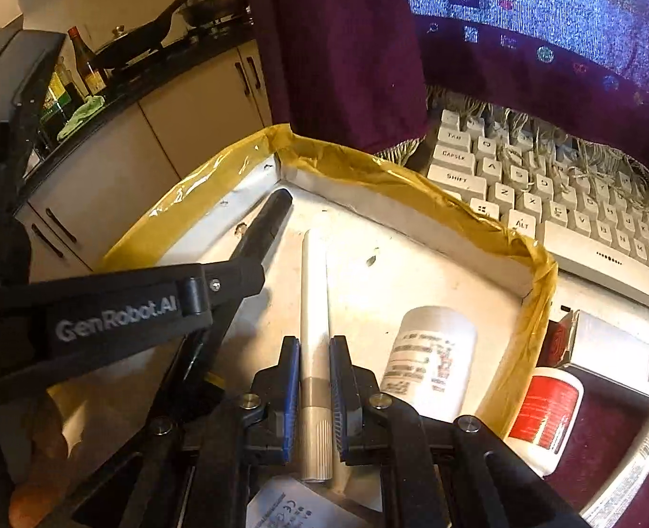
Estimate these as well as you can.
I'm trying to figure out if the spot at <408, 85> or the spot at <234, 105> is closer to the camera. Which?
The spot at <408, 85>

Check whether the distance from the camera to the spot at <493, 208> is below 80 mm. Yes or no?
No

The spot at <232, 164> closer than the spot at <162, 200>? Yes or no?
No

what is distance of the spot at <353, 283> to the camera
Around 153 mm

